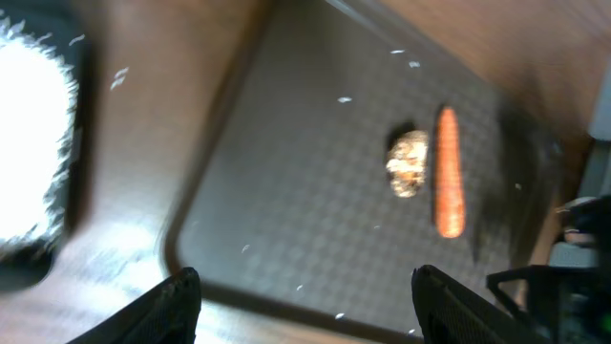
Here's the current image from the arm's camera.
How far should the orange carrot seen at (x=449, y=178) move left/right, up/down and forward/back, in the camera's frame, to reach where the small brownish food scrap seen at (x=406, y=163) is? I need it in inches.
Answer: 1.9 inches left, then 0.6 inches up, then 0.3 inches back.
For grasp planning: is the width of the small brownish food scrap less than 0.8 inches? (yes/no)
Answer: No.
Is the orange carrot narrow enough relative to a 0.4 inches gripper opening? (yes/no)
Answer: No.
